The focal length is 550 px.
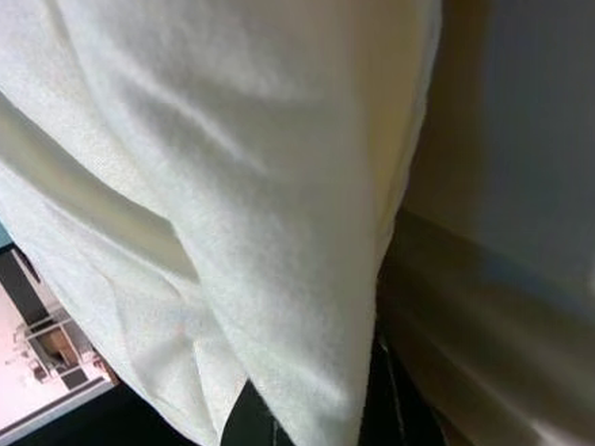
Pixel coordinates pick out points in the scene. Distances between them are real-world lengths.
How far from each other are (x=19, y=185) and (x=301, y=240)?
0.246ft

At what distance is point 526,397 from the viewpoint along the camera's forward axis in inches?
3.22

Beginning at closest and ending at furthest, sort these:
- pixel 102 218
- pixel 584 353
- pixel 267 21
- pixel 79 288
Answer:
pixel 267 21 < pixel 584 353 < pixel 102 218 < pixel 79 288

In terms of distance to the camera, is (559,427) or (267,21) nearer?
(267,21)

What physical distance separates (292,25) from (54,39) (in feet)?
0.120

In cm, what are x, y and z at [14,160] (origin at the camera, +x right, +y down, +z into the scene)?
(-5.3, -1.2, 10.3)

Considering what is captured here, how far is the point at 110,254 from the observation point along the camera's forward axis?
110mm

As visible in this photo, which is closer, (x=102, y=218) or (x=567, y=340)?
(x=567, y=340)

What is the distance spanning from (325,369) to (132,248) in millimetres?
51

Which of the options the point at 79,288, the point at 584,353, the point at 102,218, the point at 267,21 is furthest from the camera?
the point at 79,288

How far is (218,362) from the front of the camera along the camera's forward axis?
0.403ft

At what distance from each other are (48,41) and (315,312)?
51 mm

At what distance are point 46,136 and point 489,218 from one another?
0.249 ft

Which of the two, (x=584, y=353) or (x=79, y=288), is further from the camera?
(x=79, y=288)

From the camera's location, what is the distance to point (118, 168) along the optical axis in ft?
0.292

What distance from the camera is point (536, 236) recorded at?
7.2 cm

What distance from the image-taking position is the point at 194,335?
0.401 ft

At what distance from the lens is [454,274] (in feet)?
0.267

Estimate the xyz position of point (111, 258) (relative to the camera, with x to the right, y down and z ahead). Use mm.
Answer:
(-37, 7, 111)

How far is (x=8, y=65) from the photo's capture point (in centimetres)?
8.4

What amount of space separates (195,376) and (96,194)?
59 mm

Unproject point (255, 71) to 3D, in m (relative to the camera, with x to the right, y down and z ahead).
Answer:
(-0.004, -0.015, 0.056)

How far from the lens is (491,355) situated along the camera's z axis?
3.25 inches
